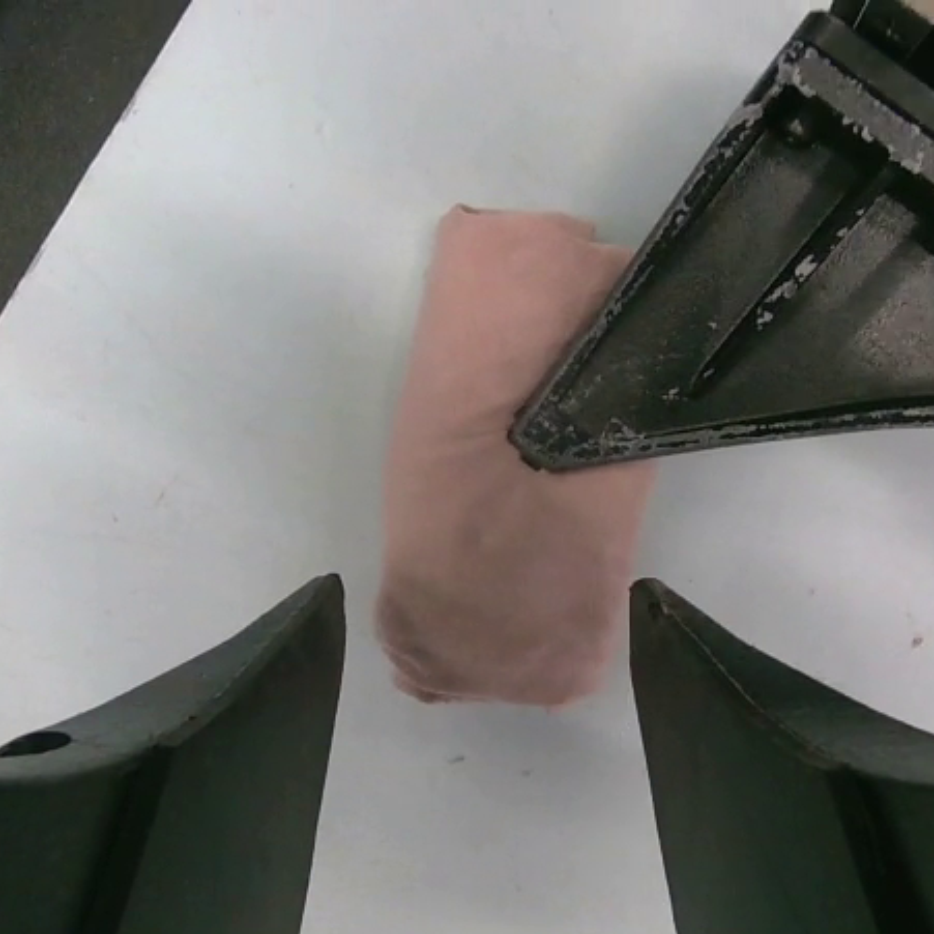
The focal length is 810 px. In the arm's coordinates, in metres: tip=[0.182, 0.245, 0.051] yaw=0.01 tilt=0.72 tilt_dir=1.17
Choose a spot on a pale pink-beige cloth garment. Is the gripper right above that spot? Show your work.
Pale pink-beige cloth garment: at (502, 605)
Spot straight below the gripper: (467, 576)
Error right in the picture ≈ 0.007 m
Error up in the picture ≈ -0.006 m
Picture right, in the arm's axes = (cos(yaw), sin(yaw)) = (cos(0.01), sin(0.01)) = (1.000, 0.010)
Picture up, in the arm's axes = (-sin(yaw), cos(yaw)) = (-0.010, 1.000)
Move = error right × picture right + error up × picture up = 0.007 × (1.000, 0.010) + (-0.006) × (-0.010, 1.000) = (0.007, -0.006) m
Target = tip + move = (0.182, 0.245) + (0.007, -0.006) = (0.189, 0.239) m
Distance to move = √(0.007² + (-0.006)²) = 0.009 m
Lined up (within 0.02 m)? 0.009 < 0.02, so yes
